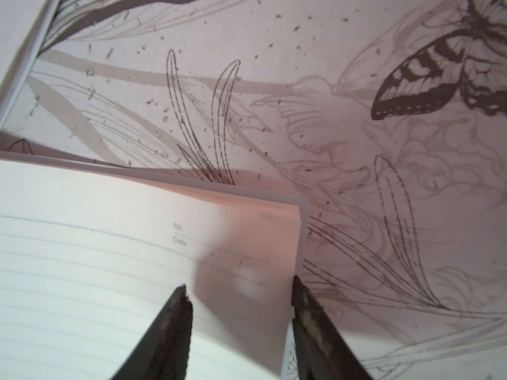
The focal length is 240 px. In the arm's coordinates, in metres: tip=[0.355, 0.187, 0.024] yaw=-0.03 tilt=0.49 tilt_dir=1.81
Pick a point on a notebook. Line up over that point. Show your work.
Notebook: at (48, 251)
Spot straight below the gripper: (245, 282)
Offset right in the image ≈ -0.092 m
Offset up in the image ≈ 0.010 m
Image right, in the arm's axes = (cos(yaw), sin(yaw)) = (cos(-0.03), sin(-0.03)) = (1.000, -0.030)
Image up, in the arm's axes = (-sin(yaw), cos(yaw)) = (0.030, 1.000)
Move = offset right · image right + offset up · image up = -0.092 · (1.000, -0.030) + 0.010 · (0.030, 1.000) = (-0.092, 0.013) m
New position = tip + move = (0.355, 0.187) + (-0.092, 0.013) = (0.263, 0.200) m
Distance to move = √((-0.092)² + 0.013²) = 0.093 m
Lined up to begin with (within 0.02 m)? 0.093 ≥ 0.02, so no
